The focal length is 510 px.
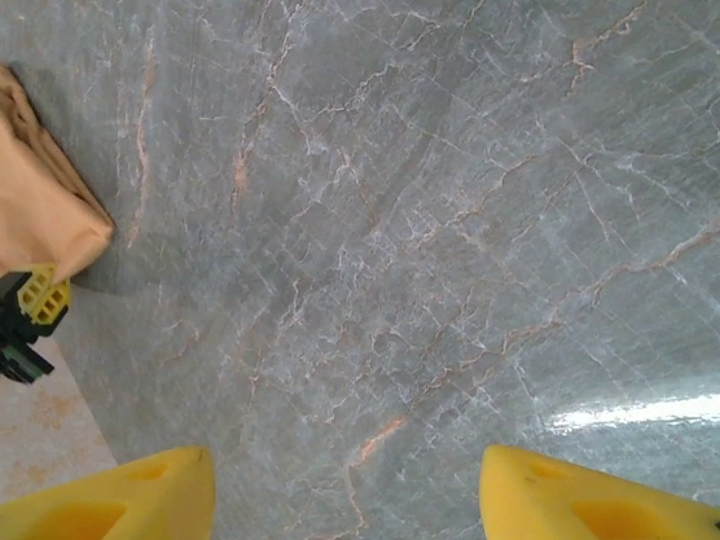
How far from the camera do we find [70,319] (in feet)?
1.965

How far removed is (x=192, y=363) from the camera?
0.417 m

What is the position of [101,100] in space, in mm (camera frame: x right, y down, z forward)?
(-194, -127, 373)

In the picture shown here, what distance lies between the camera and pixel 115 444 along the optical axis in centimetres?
65.1

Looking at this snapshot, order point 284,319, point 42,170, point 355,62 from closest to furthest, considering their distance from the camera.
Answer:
1. point 355,62
2. point 284,319
3. point 42,170

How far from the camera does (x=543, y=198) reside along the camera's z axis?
0.609 feet

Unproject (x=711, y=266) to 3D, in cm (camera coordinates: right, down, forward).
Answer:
(10.9, -0.1, 15.9)

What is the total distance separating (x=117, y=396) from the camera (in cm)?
58.0

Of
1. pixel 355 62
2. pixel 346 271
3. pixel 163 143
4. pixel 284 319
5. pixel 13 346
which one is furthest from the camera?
pixel 13 346

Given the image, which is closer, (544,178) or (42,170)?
(544,178)

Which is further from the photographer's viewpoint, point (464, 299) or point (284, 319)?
point (284, 319)

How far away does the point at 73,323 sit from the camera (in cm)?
59.7

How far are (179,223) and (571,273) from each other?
269mm

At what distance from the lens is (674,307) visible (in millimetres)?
169

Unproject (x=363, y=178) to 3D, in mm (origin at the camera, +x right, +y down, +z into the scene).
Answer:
(1, -43, 236)

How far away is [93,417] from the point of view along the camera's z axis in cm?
69.4

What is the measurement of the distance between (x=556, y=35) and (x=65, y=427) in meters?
0.749

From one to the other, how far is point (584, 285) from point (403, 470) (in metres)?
0.158

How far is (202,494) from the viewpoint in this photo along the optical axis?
85 mm

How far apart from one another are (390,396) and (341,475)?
0.092 meters

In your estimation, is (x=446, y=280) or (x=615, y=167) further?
(x=446, y=280)

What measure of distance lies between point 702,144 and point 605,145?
26 mm

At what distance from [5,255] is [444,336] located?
533mm
